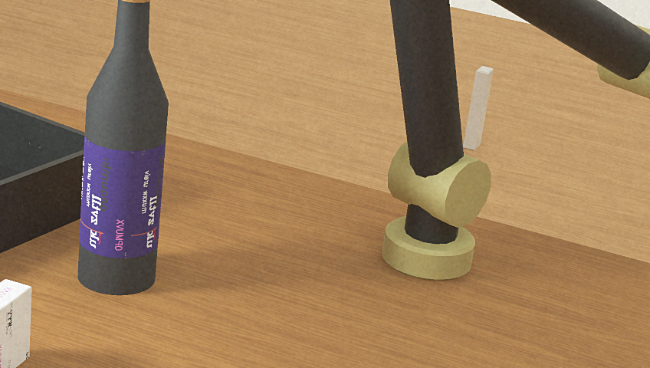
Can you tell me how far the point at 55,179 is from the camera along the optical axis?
136.3 centimetres

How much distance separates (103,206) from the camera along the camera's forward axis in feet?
4.058

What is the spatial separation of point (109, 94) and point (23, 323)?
22.2 cm

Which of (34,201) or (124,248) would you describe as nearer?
(124,248)

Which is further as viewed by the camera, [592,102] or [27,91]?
[592,102]

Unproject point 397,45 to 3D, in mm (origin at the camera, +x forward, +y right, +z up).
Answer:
(1274, 70, 133)

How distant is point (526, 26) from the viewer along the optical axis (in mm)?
5623

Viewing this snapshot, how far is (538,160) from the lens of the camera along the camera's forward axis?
413.7cm

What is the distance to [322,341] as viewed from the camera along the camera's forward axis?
123.5cm

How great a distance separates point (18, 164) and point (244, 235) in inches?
11.15

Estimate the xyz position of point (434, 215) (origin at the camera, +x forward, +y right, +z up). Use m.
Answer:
(1.364, 0.114, -0.033)

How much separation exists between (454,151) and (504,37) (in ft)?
13.652

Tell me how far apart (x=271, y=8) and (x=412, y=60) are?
4205 millimetres

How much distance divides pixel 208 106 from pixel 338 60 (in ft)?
2.528

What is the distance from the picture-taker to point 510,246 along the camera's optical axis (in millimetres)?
1484

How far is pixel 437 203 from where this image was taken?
52.94 inches

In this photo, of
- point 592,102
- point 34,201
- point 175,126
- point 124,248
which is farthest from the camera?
point 592,102

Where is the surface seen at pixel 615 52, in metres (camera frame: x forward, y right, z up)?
(1.423, 0.313, 0.142)

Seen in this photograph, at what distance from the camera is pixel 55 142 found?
146.4 cm

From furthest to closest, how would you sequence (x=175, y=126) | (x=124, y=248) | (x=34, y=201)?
(x=175, y=126)
(x=34, y=201)
(x=124, y=248)

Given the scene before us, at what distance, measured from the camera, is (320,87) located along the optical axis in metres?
4.553

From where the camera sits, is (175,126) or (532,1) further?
(175,126)

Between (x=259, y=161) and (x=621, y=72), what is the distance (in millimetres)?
451
